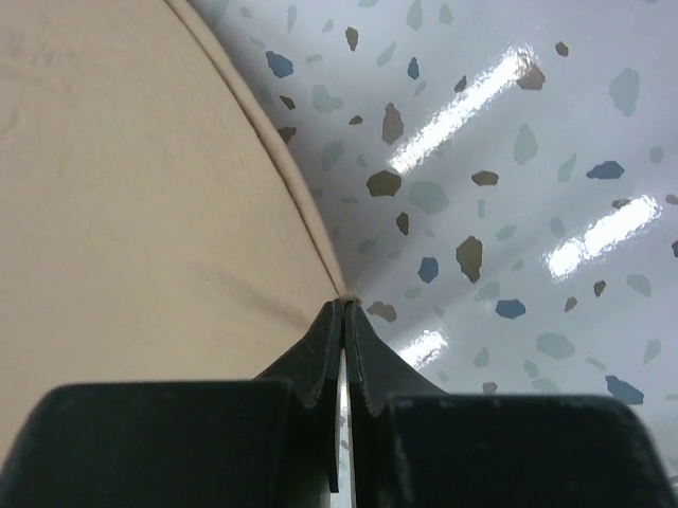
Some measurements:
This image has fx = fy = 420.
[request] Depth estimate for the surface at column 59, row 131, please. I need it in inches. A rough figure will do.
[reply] It's about 12 in away.
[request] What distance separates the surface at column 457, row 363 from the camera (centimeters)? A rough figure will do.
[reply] Maybe 26 cm.
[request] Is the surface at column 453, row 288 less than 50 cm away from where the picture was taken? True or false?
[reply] True.
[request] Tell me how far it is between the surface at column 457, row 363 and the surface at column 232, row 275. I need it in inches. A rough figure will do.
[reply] They're about 6 in apart.
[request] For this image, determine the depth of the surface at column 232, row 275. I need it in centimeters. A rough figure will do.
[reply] 29 cm from the camera.
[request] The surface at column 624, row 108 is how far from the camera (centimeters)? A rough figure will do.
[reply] Around 20 cm.
